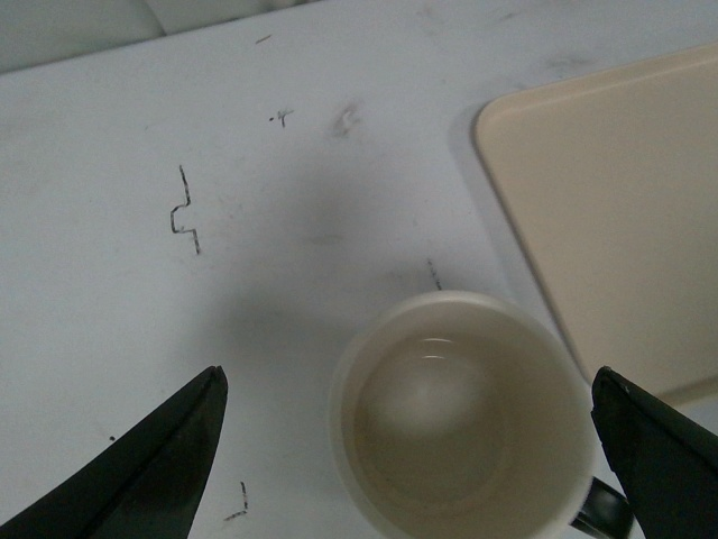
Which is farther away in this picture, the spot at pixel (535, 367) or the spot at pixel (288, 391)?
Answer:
The more distant is the spot at pixel (288, 391).
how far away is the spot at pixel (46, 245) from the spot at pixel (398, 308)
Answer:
Approximately 9.7 inches.
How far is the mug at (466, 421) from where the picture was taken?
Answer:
Somewhere near 9.3 inches.
